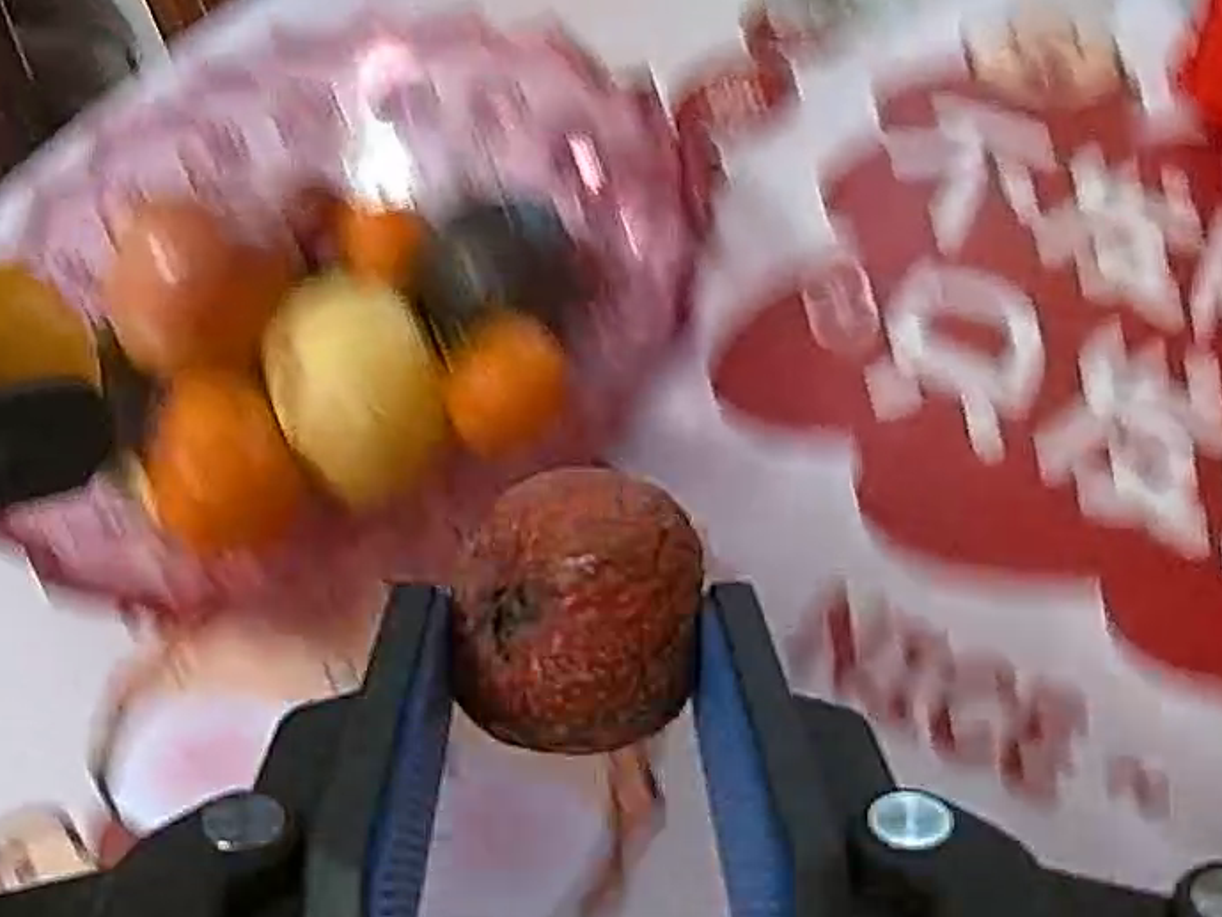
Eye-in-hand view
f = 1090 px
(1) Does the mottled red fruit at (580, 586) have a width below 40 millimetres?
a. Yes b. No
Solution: a
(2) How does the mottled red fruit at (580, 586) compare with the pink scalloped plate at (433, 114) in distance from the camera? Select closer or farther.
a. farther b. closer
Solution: b
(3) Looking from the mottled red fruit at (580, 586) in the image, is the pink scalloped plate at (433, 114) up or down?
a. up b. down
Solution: a
